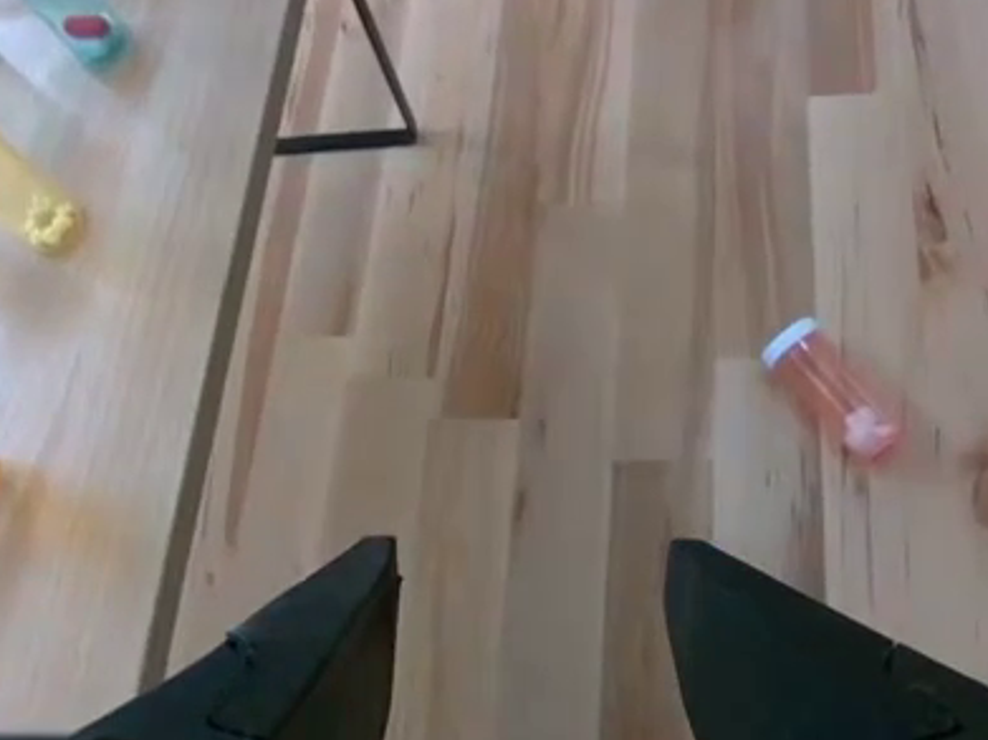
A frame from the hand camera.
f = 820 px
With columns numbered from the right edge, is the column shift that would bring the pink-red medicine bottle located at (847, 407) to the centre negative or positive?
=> positive
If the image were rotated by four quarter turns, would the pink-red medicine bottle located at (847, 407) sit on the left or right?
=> right
